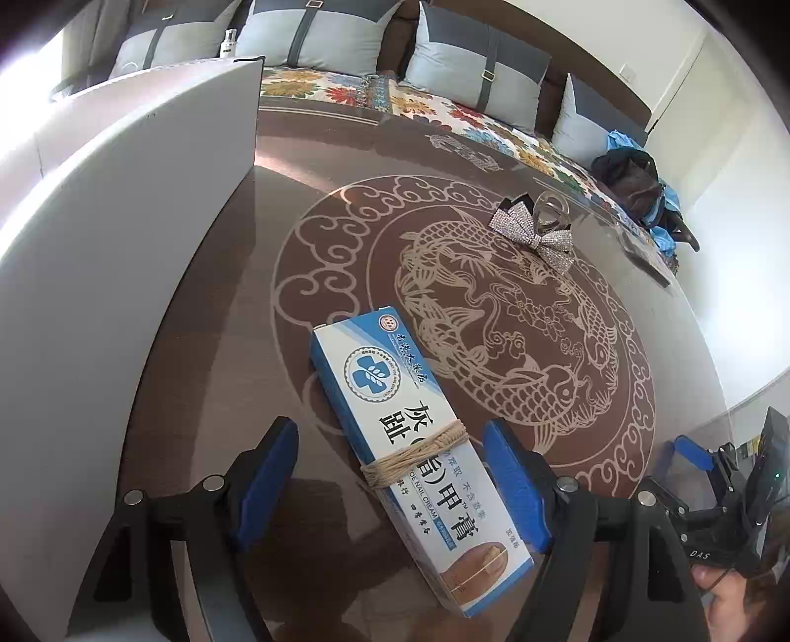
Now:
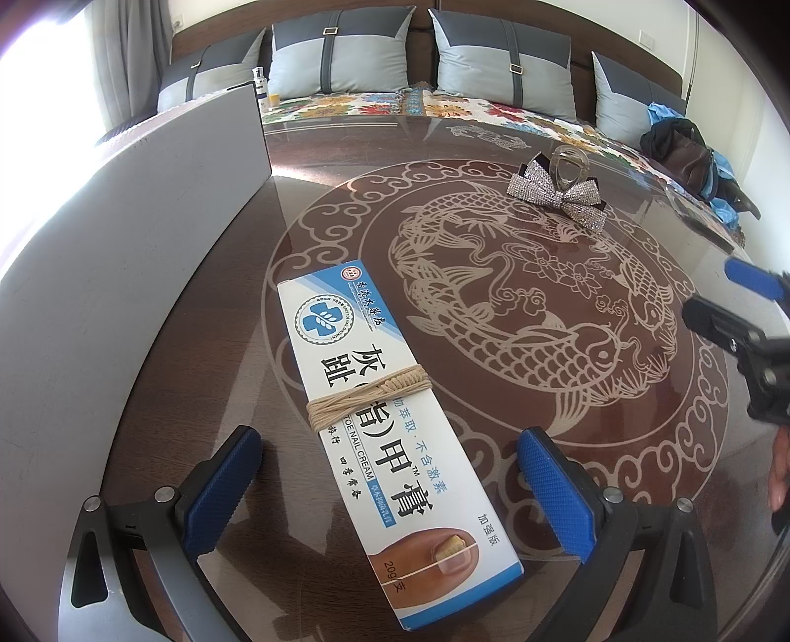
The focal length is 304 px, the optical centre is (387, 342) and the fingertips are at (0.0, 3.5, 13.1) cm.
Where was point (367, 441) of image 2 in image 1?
[429, 487]
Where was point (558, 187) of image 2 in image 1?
[536, 229]
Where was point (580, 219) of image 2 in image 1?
[549, 260]
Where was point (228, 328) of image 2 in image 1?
[239, 359]
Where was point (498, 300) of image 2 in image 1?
[490, 343]
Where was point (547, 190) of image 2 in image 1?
[527, 231]
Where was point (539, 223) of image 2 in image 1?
[517, 262]
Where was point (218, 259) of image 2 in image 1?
[207, 267]
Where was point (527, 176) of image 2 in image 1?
[510, 213]
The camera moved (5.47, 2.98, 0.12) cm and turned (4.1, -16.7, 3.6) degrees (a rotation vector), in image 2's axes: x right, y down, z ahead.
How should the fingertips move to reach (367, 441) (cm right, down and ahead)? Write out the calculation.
Same point in image 1: (429, 487)
Lens distortion: small
With the camera's turn undone = (429, 487) rotated by (-4.1, 16.7, -3.6) degrees = (541, 524)
Parallax in x = 541 - 367 = 174 px
Pixels from centre = 541 - 387 = 154 px
Depth = (focal length * move right - pixels from centre * move ahead) / parallax = (304 * 5.47 - 154 * 0.12) / 174 = (1662.88 - 18.48) / 174 = 1644.4 / 174 = 9.5 cm
Right of the camera = (x - centre x) * depth / focal length = (367 - 387) * 9.5 / 304 = -0.6 cm
Down from the camera = (y - centre y) * depth / focal length = (441 - 342) * 9.5 / 304 = 3.1 cm
Offset = (right, down, depth) - fingertips = (-0.6, 3.1, 9.5) - (0.0, 3.5, 13.1) = (-0.6, -0.4, -3.6) cm
If I closed now, would that point be between the fingertips? maybe
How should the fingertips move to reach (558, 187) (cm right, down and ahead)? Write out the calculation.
Same point in image 1: (536, 229)
Lens distortion: too large to triangulate
Depth by eye ≈ 19.7 cm
Right of the camera ≈ 14.1 cm
Down from the camera ≈ -12.7 cm
Offset = (right, down, depth) - fingertips = (14.1, -12.7, 19.7) - (0.0, 3.5, 13.1) = (14.1, -16.2, 6.6) cm
If I closed now, would that point be between the fingertips? no
